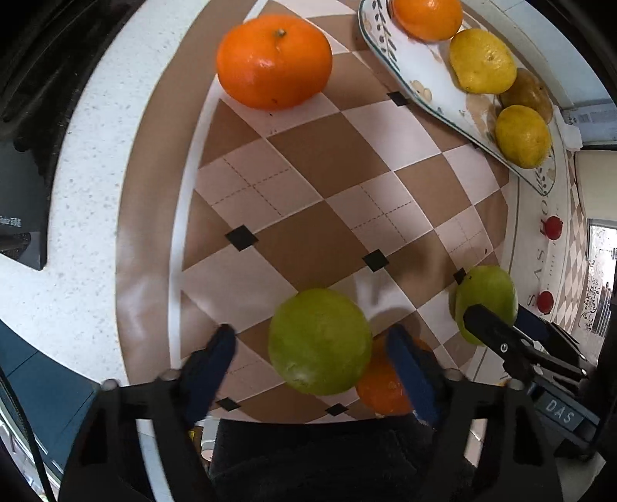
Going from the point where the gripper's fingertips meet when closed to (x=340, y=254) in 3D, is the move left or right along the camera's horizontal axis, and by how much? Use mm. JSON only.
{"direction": "right", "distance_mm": 18}

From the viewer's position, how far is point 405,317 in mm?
159

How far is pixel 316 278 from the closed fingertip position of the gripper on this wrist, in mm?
27

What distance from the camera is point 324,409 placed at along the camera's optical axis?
0.16 m

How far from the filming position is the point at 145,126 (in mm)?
104

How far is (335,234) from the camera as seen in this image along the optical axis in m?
0.14

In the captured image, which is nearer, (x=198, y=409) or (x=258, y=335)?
(x=198, y=409)

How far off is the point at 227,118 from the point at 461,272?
7.91 inches

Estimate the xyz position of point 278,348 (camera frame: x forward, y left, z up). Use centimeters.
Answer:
(10.1, 1.4, -3.9)

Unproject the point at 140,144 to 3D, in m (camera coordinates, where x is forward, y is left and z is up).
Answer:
(0.106, 0.106, 0.073)

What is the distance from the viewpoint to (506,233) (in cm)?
17.2

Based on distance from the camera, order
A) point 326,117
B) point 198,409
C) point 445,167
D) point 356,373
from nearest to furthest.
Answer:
point 198,409, point 356,373, point 326,117, point 445,167

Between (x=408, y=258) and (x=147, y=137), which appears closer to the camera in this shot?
(x=147, y=137)

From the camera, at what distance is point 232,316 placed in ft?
0.44

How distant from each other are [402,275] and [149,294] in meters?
0.17

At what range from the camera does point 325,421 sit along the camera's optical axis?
162 mm

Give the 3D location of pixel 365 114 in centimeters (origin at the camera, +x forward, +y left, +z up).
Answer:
(13.0, -3.6, 9.6)

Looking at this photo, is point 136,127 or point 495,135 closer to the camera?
point 136,127

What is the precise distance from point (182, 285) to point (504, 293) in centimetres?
21.1

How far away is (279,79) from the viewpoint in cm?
8.4

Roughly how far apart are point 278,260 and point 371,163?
8.3 centimetres

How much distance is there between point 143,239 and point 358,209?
0.437 feet

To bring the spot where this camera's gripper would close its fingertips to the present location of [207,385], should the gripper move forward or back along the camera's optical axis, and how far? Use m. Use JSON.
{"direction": "back", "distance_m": 0.054}

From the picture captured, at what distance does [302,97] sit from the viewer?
0.10 metres

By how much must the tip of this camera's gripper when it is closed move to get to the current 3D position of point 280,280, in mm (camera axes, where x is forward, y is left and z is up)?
(7, 17, 24)

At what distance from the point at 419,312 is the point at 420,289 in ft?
0.06

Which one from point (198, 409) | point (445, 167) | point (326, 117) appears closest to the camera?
point (198, 409)
